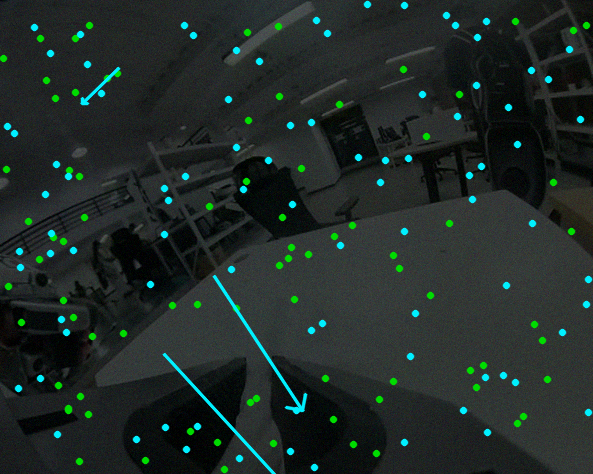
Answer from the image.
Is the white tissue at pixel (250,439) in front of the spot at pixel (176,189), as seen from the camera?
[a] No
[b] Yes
[b] Yes

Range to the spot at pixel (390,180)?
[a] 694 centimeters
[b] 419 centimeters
[b] 419 centimeters

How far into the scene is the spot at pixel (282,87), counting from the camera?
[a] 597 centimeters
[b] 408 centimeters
[b] 408 centimeters

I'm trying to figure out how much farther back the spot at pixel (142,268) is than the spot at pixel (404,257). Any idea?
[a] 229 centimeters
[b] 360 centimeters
[a] 229 centimeters

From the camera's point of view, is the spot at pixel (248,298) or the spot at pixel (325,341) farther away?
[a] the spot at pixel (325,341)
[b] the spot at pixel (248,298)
[b] the spot at pixel (248,298)

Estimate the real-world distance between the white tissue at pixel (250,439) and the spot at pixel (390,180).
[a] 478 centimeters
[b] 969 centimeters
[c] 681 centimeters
[a] 478 centimeters

